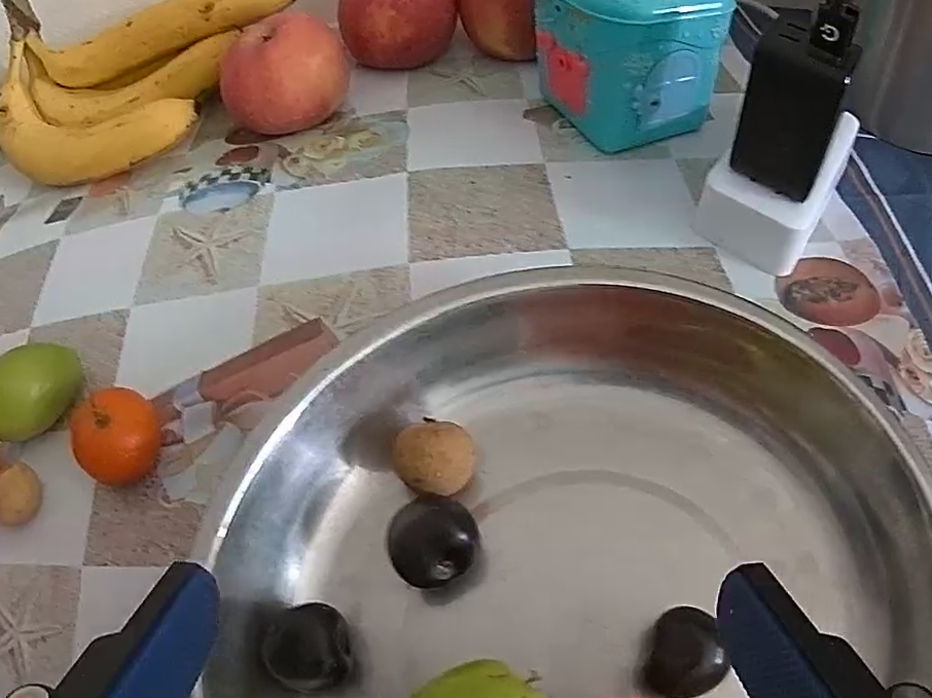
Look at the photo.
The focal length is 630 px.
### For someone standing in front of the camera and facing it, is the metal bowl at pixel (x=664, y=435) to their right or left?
left

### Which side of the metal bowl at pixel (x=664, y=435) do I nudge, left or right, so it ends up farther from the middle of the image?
left

